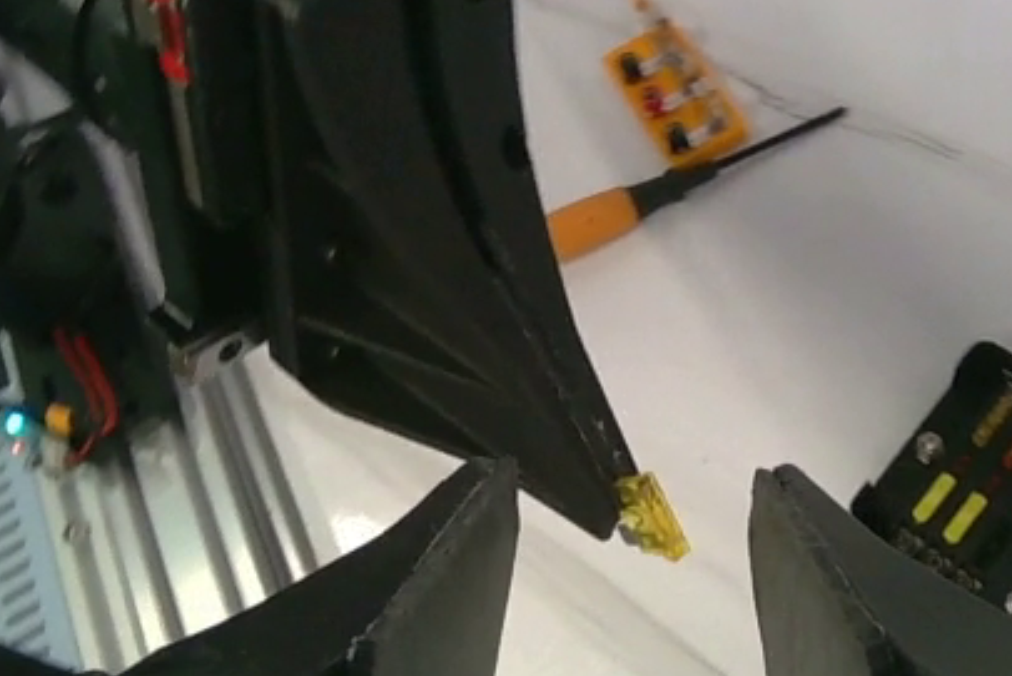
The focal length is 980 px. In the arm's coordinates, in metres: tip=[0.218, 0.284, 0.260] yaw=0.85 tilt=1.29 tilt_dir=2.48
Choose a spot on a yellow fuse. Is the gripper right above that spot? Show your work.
Yellow fuse: at (973, 507)
Going straight down, the gripper lands at: (681, 562)
Offset right in the picture: about 0.077 m
Offset up in the picture: about 0.045 m
Picture right, in the arm's axes = (cos(yaw), sin(yaw)) = (cos(0.85), sin(0.85)) = (0.660, 0.751)
Picture up, in the arm's axes = (-sin(yaw), cos(yaw)) = (-0.751, 0.660)
Move = offset right * picture right + offset up * picture up = 0.077 * (0.660, 0.751) + 0.045 * (-0.751, 0.660) = (0.017, 0.088) m
New position = tip + move = (0.218, 0.284) + (0.017, 0.088) = (0.235, 0.372) m
Length of the move = sqrt(0.017^2 + 0.088^2) = 0.090 m
Lined up (within 0.02 m)? 0.090 >= 0.02, so no
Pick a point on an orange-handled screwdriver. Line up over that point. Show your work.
Orange-handled screwdriver: at (584, 225)
Going straight down, the gripper lands at: (681, 562)
Offset right in the picture: about -0.067 m
Offset up in the picture: about 0.179 m
Picture right, in the arm's axes = (cos(yaw), sin(yaw)) = (cos(0.85), sin(0.85)) = (0.660, 0.751)
Picture up, in the arm's axes = (-sin(yaw), cos(yaw)) = (-0.751, 0.660)
Move = offset right * picture right + offset up * picture up = -0.067 * (0.660, 0.751) + 0.179 * (-0.751, 0.660) = (-0.179, 0.068) m
New position = tip + move = (0.218, 0.284) + (-0.179, 0.068) = (0.039, 0.352) m
Length of the move = sqrt((-0.179)^2 + 0.068^2) = 0.191 m
Lined up before moving (within 0.02 m)? 0.191 >= 0.02, so no
